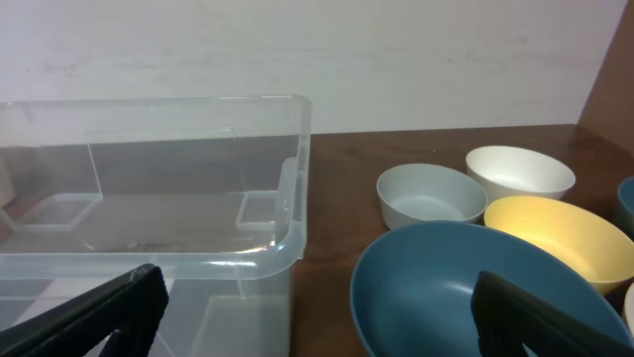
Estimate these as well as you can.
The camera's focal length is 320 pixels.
How far into the scene is point (552, 146), counting from the camera? No need to be exact.
55 cm
Measure the straight-line distance from point (453, 182) to point (392, 118). No need to be exact.
23 cm
Camera distance of point (392, 118)? No need to be exact.
60 cm
Which object, point (596, 234) or point (543, 282), has more distance to the camera?
Point (596, 234)
Say the depth of point (453, 182). No need to be exact.
40 cm
Please tell me the depth of point (261, 41) as seen from the camera. No need to be exact.
51 cm
